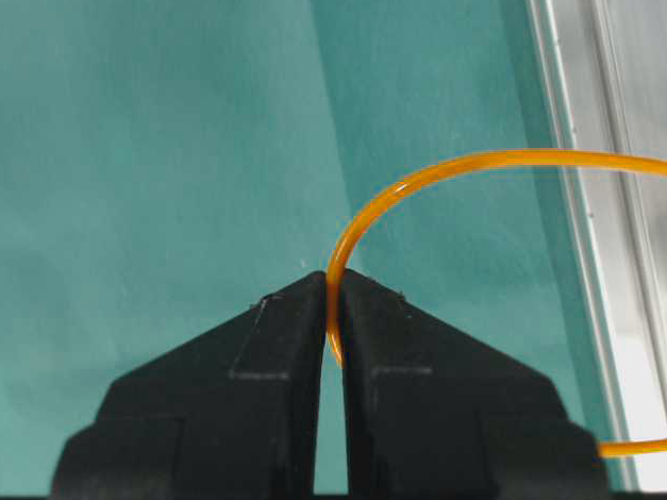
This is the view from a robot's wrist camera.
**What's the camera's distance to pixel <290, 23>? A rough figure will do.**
roughly 27cm

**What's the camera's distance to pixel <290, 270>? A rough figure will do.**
roughly 29cm

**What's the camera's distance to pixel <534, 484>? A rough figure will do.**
roughly 7cm

